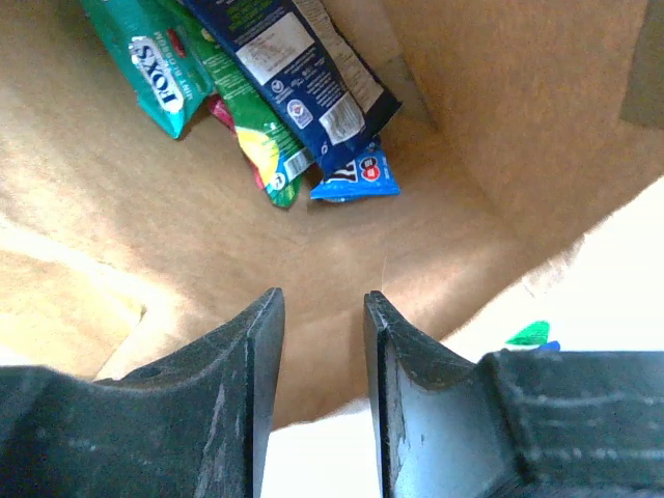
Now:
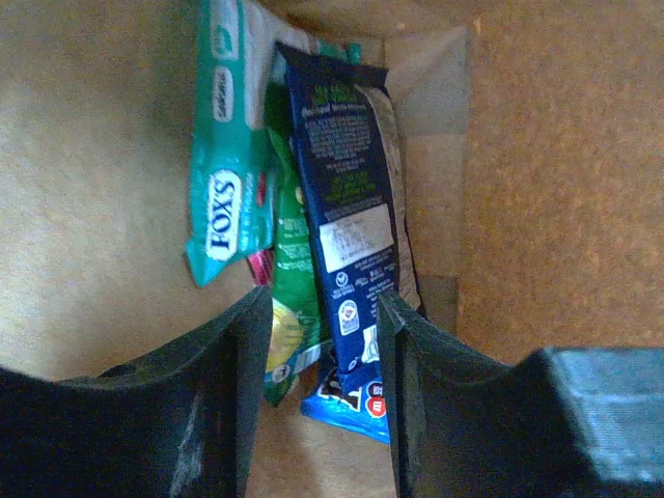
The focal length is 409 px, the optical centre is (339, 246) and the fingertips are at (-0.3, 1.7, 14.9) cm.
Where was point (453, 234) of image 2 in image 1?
[379, 13]
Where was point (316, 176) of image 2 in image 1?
[211, 13]
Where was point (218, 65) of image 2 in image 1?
out of view
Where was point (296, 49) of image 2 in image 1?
out of view
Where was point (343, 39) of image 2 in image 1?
out of view
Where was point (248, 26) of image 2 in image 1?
out of view
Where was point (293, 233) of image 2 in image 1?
[219, 68]
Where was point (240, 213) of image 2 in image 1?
[168, 67]
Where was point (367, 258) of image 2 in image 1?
[294, 62]
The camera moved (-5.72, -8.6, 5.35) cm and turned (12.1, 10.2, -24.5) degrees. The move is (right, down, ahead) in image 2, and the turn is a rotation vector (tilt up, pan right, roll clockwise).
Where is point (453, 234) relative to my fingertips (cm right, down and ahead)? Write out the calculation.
In image 1: (379, 13)
Lens distortion: small
With the camera's turn undone = (379, 13) rotated by (-12.1, -10.2, 24.5) degrees = (374, 136)
Shift in y = 136 - 234 = -98 px
Pixels from centre = 136 - 246 = -110 px
Depth = (focal length · move down - pixels from centre · move ahead) / shift = (409 · (-8.6) - (-110) · 5.35) / (-98) = (-3517.4 - (-588.5)) / (-98) = -2928.9 / (-98) = 29.9 cm
Right of the camera = (x - centre x) · depth / focal length = (453 - 339) · 29.9 / 409 = 8.3 cm
Down from the camera = (y - centre y) · depth / focal length = (234 - 246) · 29.9 / 409 = -0.9 cm
From the fingertips = (right, down, depth) - fingertips = (8.3, -0.9, 29.9) - (-0.3, 1.7, 14.9) = (8.6, -2.6, 15.0) cm
Would closing now pinch that exact spot? no
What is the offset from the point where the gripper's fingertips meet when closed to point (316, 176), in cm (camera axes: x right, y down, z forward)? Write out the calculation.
In image 1: (211, 13)
Lens distortion: small
With the camera's turn undone = (211, 13) rotated by (-12.1, -10.2, 24.5) degrees = (234, 63)
Shift in y = 63 - 176 = -113 px
Pixels from centre = 63 - 246 = -183 px
Depth = (focal length · move down - pixels from centre · move ahead) / shift = (409 · (-8.6) - (-183) · 5.35) / (-113) = (-3517.4 - (-979.05)) / (-113) = -2538.35 / (-113) = 22.5 cm
Right of the camera = (x - centre x) · depth / focal length = (316 - 339) · 22.5 / 409 = -1.3 cm
Down from the camera = (y - centre y) · depth / focal length = (176 - 246) · 22.5 / 409 = -3.9 cm
From the fingertips = (right, down, depth) - fingertips = (-1.3, -3.9, 22.5) - (-0.3, 1.7, 14.9) = (-1.0, -5.6, 7.6) cm
Would closing now pinch that exact spot? no
